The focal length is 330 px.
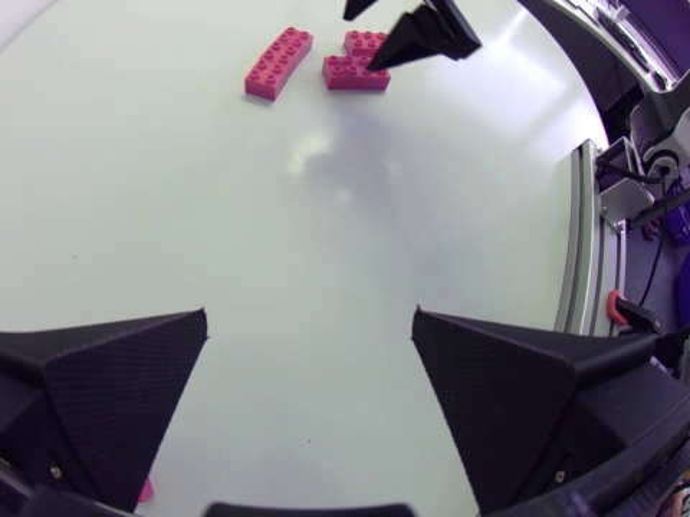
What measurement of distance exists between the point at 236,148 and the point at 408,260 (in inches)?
6.72

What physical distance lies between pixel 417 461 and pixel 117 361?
241 mm

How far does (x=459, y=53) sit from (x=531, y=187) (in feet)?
0.640

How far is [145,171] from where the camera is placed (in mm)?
231

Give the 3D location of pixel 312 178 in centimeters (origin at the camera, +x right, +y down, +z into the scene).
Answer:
(-2.6, -6.5, 26.0)

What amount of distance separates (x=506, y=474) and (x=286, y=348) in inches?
7.21

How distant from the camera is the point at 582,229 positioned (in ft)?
0.957

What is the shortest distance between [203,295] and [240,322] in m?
0.034

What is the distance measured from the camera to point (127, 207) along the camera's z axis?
22.0 centimetres

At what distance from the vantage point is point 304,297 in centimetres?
23.5

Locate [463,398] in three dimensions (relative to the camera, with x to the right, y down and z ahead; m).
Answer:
(0.034, 0.040, 0.082)

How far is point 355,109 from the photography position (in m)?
0.289

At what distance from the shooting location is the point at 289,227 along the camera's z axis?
0.246 m

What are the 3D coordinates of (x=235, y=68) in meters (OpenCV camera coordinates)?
(-0.107, -0.192, 0.276)

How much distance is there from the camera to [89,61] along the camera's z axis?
0.804 ft

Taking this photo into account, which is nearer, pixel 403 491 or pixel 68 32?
pixel 403 491

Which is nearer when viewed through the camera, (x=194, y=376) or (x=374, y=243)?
(x=194, y=376)

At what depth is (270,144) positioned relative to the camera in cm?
26.1

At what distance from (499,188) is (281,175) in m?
0.216

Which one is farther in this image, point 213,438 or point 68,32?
point 68,32

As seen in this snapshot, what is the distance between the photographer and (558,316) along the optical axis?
0.909 ft
